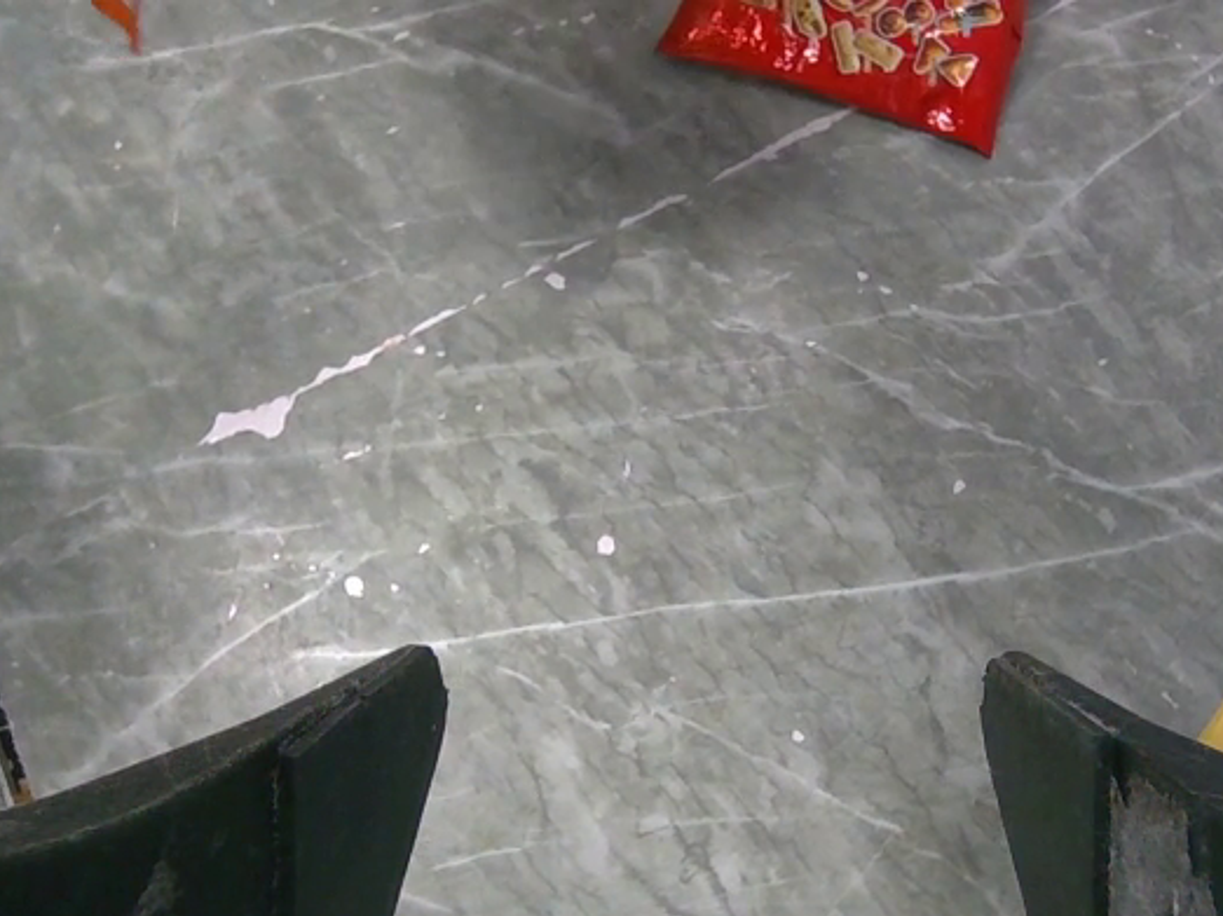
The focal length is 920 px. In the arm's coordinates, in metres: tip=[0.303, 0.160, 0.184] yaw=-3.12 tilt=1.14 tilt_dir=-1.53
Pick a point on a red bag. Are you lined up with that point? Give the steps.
Red bag: at (924, 64)
Spot straight below the gripper: (762, 734)
Offset right in the picture ≈ 0.066 m
Offset up in the picture ≈ 0.259 m
Picture right, in the arm's axes = (cos(yaw), sin(yaw)) = (cos(-3.12), sin(-3.12)) = (-1.000, -0.022)
Picture up, in the arm's axes = (-sin(yaw), cos(yaw)) = (0.022, -1.000)
Move = offset right · picture right + offset up · picture up = 0.066 · (-1.000, -0.022) + 0.259 · (0.022, -1.000) = (-0.060, -0.260) m
New position = tip + move = (0.303, 0.160) + (-0.060, -0.260) = (0.243, -0.100) m
Length of the move = √((-0.060)² + (-0.260)²) = 0.267 m
Lined up (within 0.02 m)? 0.267 ≥ 0.02, so no
